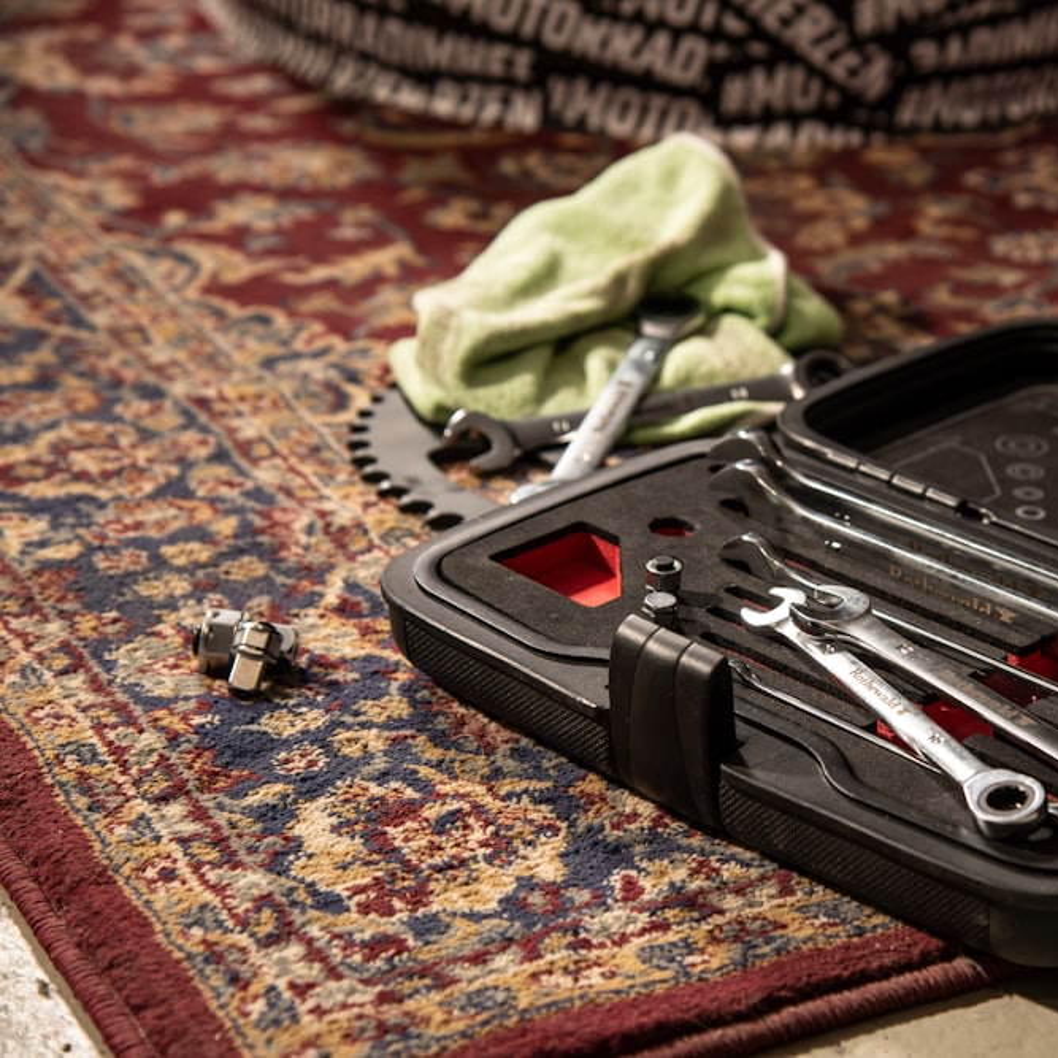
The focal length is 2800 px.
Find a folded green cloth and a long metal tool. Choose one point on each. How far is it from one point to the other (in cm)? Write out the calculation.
Folded green cloth: pixel (597, 286), depth ≈ 102.9 cm
Long metal tool: pixel (1052, 582), depth ≈ 83.4 cm
Gap in the image plane ≈ 18.3 cm
Depth gap = 102.9 − 83.4 = 19.5 cm
Straight-line distance = √(gap in the image plane² + depth gap²) = √(18.3² + 19.5²) = 26.7 cm
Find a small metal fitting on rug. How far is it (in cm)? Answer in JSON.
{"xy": [243, 649], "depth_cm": 84.4}
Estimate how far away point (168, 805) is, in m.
0.802
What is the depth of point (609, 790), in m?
0.811
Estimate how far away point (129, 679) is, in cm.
85.7
